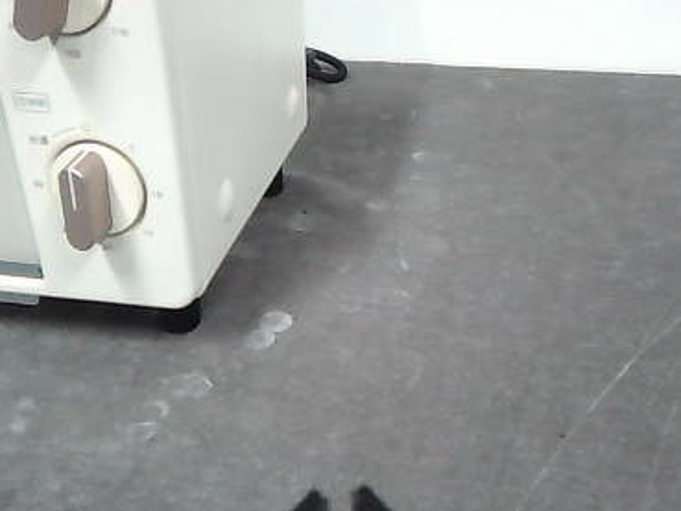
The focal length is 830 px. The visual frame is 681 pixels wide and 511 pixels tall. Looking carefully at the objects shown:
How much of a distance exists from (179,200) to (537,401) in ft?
0.52

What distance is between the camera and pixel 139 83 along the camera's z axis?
11.29 inches

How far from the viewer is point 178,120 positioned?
11.69 inches

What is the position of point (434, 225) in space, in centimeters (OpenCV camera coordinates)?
(5.1, -1.6, 45.5)

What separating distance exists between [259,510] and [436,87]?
0.45 m

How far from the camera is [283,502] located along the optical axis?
0.910 feet

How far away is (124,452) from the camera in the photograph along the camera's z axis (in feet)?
0.98

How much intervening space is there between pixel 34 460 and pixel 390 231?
223 mm

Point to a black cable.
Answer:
(325, 65)

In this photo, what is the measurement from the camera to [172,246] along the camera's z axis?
319 mm

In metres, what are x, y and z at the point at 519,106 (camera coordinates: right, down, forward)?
(0.131, -0.109, 0.618)

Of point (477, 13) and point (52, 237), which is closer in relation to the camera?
point (52, 237)

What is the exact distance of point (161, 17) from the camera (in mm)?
278

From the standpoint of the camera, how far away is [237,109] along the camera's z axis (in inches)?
14.24

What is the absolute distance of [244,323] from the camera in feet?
1.22

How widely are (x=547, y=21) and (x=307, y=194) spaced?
29.6 centimetres

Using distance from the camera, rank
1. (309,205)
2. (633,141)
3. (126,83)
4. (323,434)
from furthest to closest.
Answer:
(633,141)
(309,205)
(323,434)
(126,83)

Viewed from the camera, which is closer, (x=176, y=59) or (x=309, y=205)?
(x=176, y=59)
